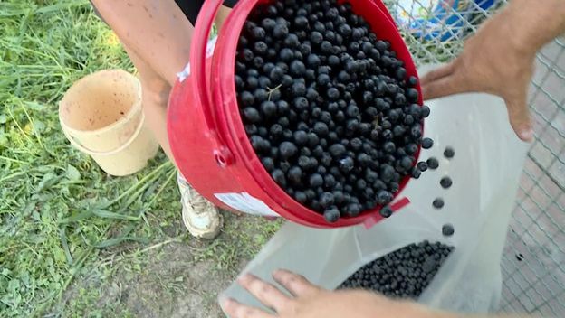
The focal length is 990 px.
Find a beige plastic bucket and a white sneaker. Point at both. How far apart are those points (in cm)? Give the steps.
Beige plastic bucket: at (109, 121), depth ≈ 277.5 cm
White sneaker: at (198, 212), depth ≈ 260.3 cm
Difference across the image ≈ 36.1 cm
Depth difference = 277.5 - 260.3 = 17.2 cm
Distance = sqrt(difference across the image^2 + depth difference^2) = sqrt(36.1^2 + 17.2^2) = 40.0 cm
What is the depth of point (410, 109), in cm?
189.9
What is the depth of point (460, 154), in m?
2.262
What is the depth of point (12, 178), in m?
2.810
